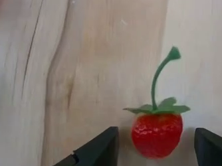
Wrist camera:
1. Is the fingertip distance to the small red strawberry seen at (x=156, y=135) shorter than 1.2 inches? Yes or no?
yes
